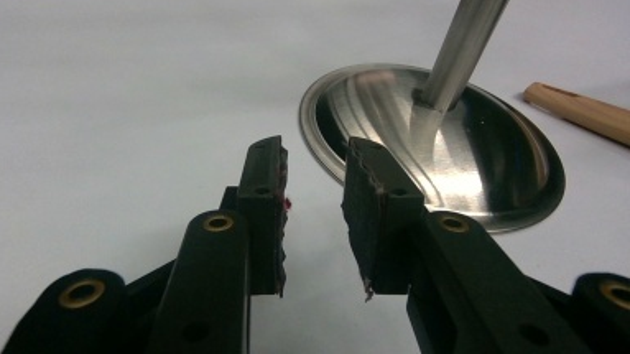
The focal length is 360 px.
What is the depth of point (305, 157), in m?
0.184
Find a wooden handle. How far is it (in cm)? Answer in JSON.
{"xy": [602, 117], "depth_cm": 21.0}
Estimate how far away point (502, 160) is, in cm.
19.0
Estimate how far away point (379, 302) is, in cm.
13.0
